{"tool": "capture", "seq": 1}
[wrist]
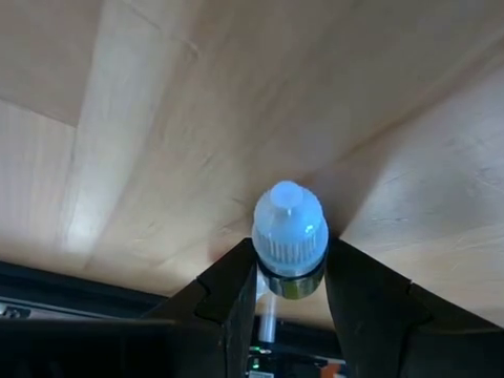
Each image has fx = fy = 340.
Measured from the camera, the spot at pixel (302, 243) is 8.2 centimetres away.
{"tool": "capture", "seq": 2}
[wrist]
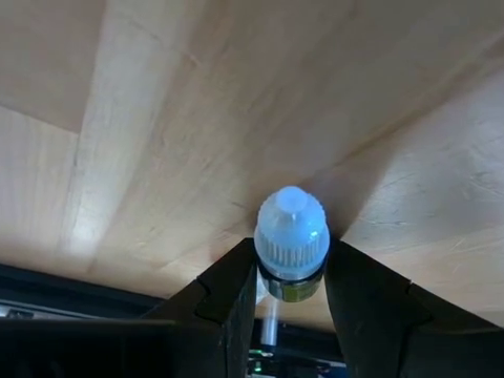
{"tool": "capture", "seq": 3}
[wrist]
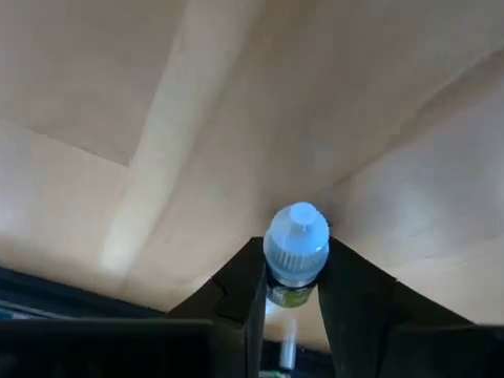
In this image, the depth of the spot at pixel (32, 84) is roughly 7.1 centimetres.
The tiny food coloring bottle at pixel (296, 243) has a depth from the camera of 8.5 centimetres.
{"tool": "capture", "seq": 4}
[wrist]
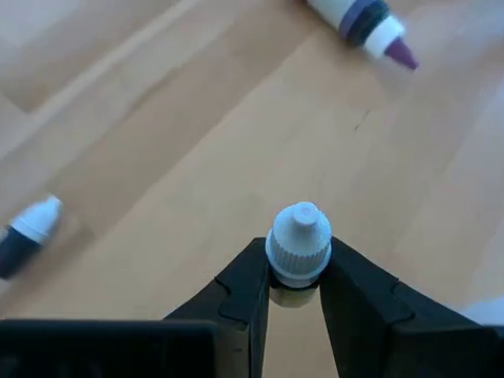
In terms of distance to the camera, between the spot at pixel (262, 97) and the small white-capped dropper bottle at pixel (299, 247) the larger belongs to the spot at pixel (262, 97).
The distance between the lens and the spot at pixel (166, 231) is 20.3 centimetres.
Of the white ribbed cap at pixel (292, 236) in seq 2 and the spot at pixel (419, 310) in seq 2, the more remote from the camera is the white ribbed cap at pixel (292, 236) in seq 2.
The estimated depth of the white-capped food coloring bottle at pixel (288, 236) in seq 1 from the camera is 8.1 centimetres.
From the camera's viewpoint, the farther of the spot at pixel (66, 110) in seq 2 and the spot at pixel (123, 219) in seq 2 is the spot at pixel (123, 219) in seq 2.
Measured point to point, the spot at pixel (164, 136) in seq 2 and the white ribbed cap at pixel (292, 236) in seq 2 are 3.8 centimetres apart.
